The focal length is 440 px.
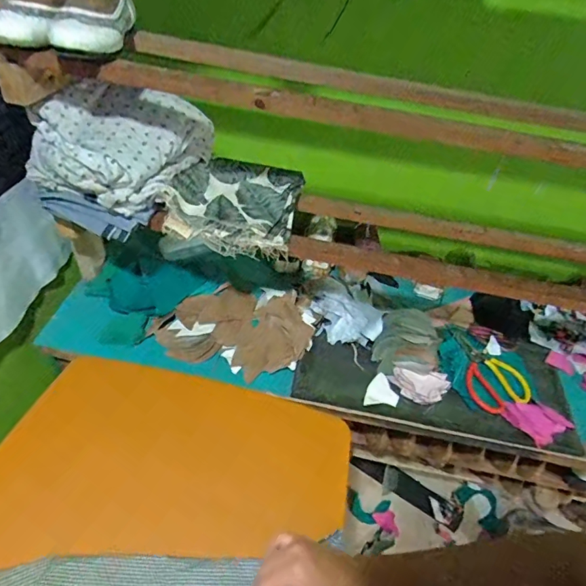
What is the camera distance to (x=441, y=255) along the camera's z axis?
1168 mm

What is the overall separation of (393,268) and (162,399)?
1.502ft

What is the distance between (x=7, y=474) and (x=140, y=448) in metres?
0.197

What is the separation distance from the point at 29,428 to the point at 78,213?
0.359m

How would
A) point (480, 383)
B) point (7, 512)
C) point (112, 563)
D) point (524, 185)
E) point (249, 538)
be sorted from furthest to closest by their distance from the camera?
point (524, 185) → point (480, 383) → point (249, 538) → point (7, 512) → point (112, 563)

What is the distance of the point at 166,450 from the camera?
2.542 ft

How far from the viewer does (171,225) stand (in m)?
0.738

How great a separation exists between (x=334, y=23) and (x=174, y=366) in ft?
2.449

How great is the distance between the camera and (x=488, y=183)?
3.295 ft

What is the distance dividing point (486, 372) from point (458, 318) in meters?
0.179

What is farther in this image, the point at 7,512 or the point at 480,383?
the point at 480,383

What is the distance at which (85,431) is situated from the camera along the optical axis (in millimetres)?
745

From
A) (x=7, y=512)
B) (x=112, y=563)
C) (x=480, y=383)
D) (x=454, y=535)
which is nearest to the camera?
(x=112, y=563)

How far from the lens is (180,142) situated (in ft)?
2.515

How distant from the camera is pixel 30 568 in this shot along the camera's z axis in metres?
0.496

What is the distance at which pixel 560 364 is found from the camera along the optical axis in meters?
0.969

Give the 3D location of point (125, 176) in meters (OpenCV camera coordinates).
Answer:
(-0.260, -0.182, 0.688)

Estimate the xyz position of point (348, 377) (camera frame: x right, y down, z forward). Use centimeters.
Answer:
(11.1, 17.0, 89.0)

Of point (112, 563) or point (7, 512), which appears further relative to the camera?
point (7, 512)

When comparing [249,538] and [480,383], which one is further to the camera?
[480,383]

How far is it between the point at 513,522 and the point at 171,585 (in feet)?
3.702

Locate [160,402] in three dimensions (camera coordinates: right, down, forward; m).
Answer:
(-0.232, 0.191, 0.775)

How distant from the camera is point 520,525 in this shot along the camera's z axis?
4.132ft
